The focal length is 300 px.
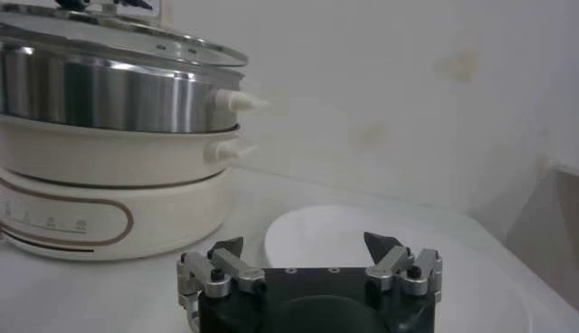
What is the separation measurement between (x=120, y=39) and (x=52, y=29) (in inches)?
2.01

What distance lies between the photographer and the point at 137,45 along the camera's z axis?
271mm

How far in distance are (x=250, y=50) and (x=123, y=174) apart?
513 mm

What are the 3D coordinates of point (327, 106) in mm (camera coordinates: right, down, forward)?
(83, -155, 705)

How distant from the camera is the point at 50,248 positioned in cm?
30.4

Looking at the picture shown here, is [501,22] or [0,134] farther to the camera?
[501,22]

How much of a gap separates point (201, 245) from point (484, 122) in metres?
0.635

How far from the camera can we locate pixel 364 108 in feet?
2.260

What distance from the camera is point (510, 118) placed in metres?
0.639

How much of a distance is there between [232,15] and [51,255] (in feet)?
2.020

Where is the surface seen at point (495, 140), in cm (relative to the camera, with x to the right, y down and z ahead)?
(45.1, -6.9, 65.4)

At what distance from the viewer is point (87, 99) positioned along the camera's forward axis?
265 millimetres

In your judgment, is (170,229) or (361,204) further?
(361,204)

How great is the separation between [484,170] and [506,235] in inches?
6.72

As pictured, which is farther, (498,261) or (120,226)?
(498,261)

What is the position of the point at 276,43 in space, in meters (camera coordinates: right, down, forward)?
(-0.036, -0.301, 0.699)

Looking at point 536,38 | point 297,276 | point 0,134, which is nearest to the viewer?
point 297,276

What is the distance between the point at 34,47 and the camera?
0.249 m

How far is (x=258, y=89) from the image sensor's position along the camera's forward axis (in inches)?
28.69

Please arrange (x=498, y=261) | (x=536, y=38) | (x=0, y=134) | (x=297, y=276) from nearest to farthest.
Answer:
(x=297, y=276) → (x=0, y=134) → (x=498, y=261) → (x=536, y=38)

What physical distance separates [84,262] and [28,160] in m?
0.120

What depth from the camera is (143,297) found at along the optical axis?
0.287m

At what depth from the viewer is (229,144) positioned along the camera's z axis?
361 millimetres
